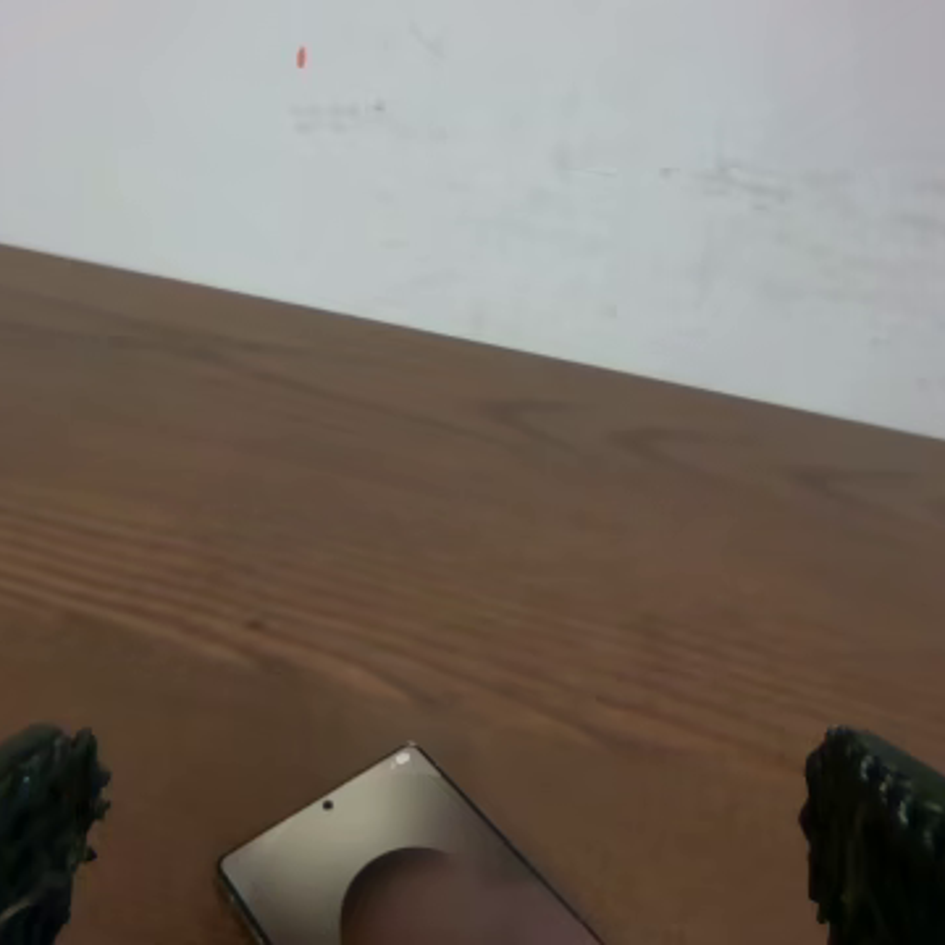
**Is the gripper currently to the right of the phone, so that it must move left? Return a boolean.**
true

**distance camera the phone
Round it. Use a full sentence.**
The range from the camera to the phone is 25 centimeters.

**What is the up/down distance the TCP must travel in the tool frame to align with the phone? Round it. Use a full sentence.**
Relative to where the jaws point in the wrist view, the phone is 14 centimeters down.

